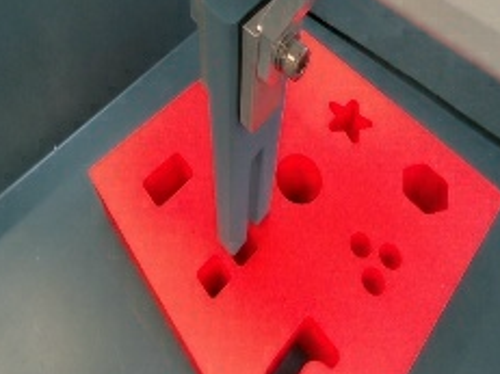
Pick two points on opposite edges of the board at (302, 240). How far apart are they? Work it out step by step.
Real span: about 23.0 cm
Opposite edges: (182, 341), (430, 134)
Span in pixels = sqrt((430 - 182)^2 + (341 - 134)^2) = 323 px
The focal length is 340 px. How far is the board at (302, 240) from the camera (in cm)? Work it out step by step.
Distance from the camera = focal length * real span / span in pixels = 340 * 23.0 / 323 = 24.2 cm
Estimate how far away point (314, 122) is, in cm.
28.6
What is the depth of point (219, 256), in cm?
23.3
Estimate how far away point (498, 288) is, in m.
0.27
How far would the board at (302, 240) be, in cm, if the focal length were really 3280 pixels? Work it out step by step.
Distance from the camera = focal length * real span / span in pixels = 3280 * 23.0 / 323 = 233.6 cm
